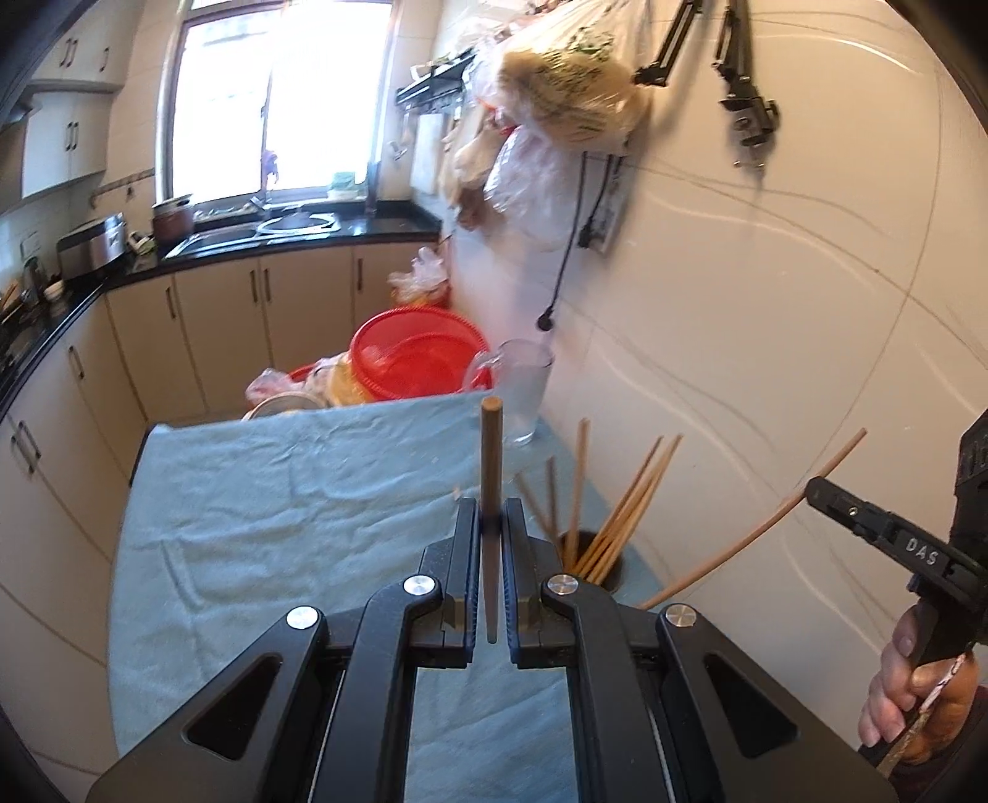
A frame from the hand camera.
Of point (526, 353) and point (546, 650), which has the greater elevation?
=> Point (546, 650)
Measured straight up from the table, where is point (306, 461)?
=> Approx. 0.0 cm
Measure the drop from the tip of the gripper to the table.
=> Approx. 30.0 cm
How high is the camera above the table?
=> Approx. 40.7 cm
